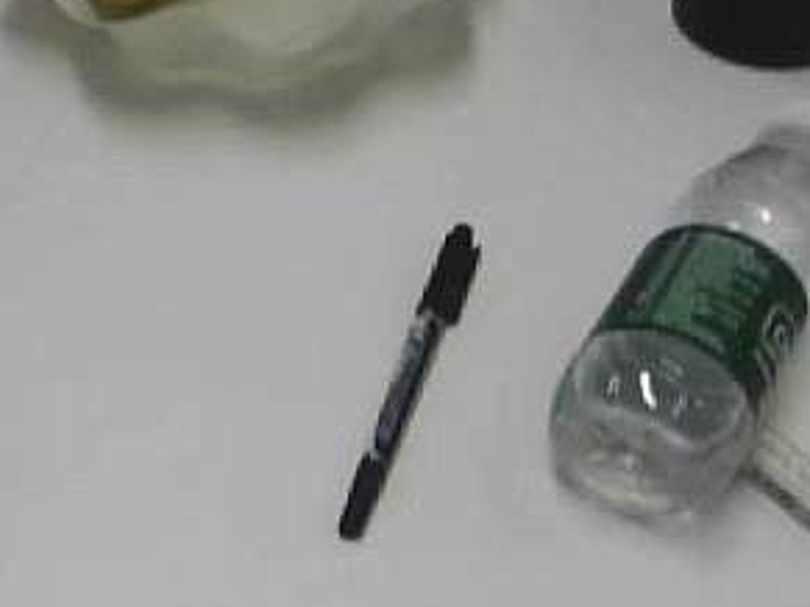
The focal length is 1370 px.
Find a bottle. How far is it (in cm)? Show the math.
Pixel: (666, 391)
Edge pixels: (633, 269), (792, 349)
Apparent size = √((792 - 633)² + (349 - 269)²) = 178 px
Real size ≈ 5.4 cm
Distance = focal length · real size / apparent size = 1370 · 5.4 / 178 = 41.6 cm
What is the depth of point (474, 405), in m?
0.459
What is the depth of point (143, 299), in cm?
48.6
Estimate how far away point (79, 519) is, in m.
0.429
